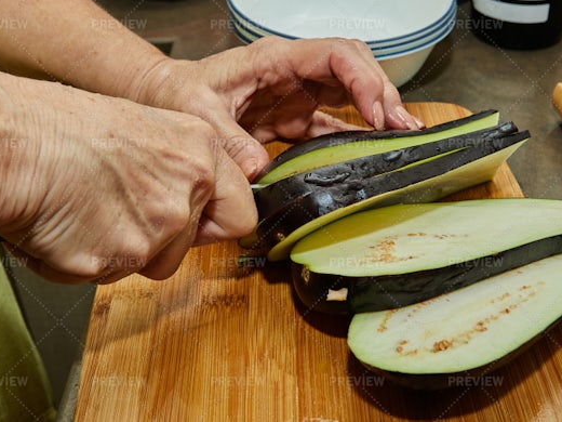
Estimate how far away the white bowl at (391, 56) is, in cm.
54.0
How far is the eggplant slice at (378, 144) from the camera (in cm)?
43.6
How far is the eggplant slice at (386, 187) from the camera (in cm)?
40.8
